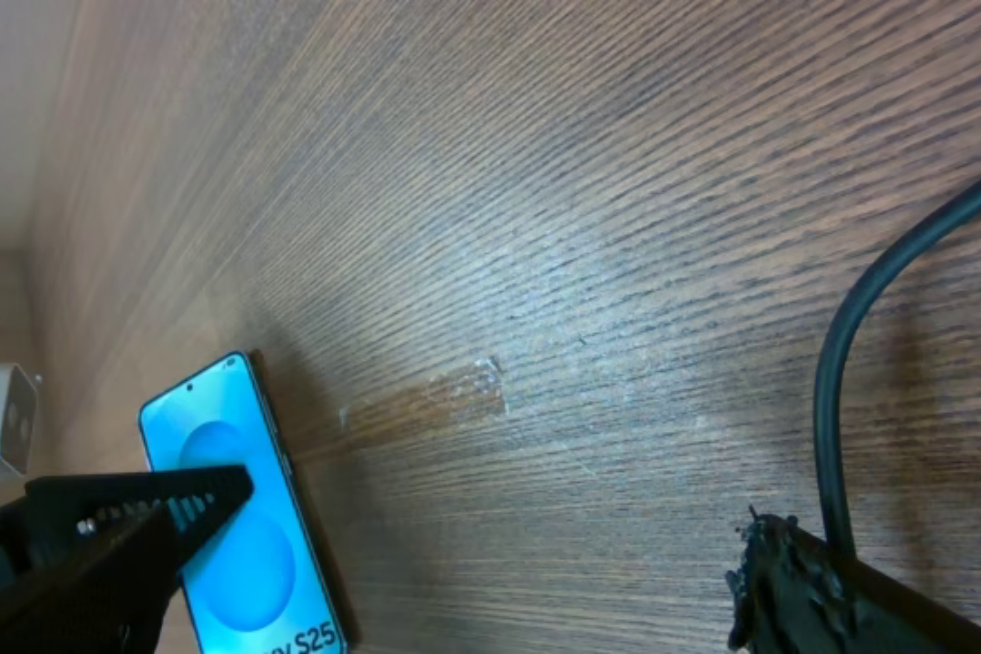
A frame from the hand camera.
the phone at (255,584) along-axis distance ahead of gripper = 11 centimeters
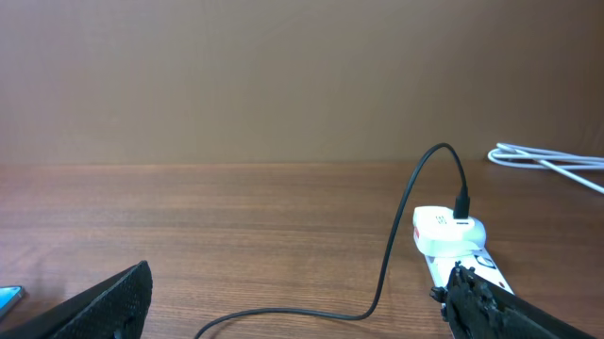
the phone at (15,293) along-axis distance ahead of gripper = 17 centimeters
